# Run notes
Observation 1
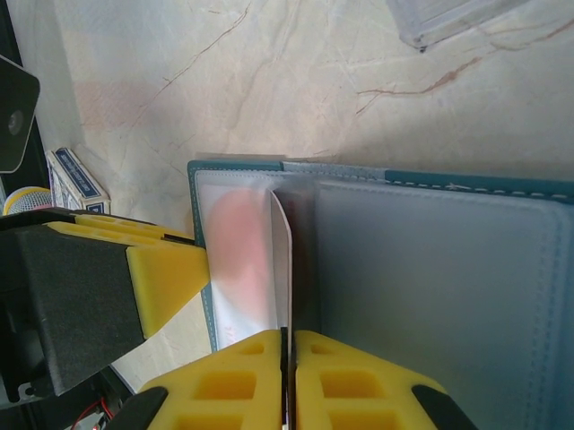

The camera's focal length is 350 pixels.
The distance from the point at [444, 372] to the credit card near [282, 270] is two inches.
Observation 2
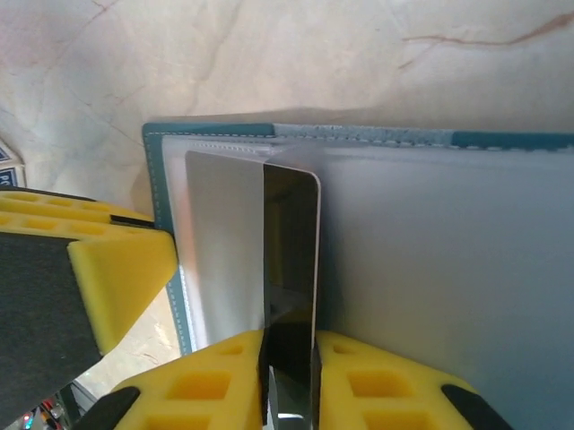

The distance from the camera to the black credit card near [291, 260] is three inches.
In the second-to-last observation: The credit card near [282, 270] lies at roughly five inches from the camera.
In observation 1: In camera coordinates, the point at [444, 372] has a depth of four inches.
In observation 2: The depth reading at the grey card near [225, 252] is four inches.
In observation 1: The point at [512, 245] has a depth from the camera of three inches.
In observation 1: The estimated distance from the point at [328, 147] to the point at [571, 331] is three inches.
